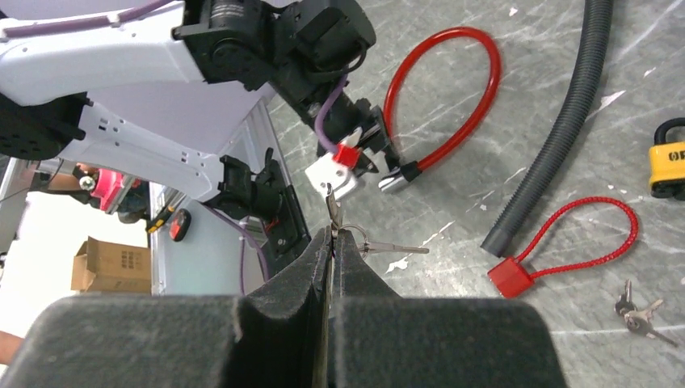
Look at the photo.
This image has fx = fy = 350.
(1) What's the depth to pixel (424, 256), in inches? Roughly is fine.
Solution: Pixel (424, 256) is at a depth of 17 inches.
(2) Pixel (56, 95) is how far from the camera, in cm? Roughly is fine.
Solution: Pixel (56, 95) is at a depth of 34 centimetres.
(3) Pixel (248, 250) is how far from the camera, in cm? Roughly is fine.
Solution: From the lens, pixel (248, 250) is about 70 centimetres away.
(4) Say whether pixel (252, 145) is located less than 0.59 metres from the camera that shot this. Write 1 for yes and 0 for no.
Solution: 0
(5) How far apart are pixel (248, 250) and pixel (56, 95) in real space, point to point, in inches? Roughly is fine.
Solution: The distance separating pixel (248, 250) and pixel (56, 95) is roughly 17 inches.
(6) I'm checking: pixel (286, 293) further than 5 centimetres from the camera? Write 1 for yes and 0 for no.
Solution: 1
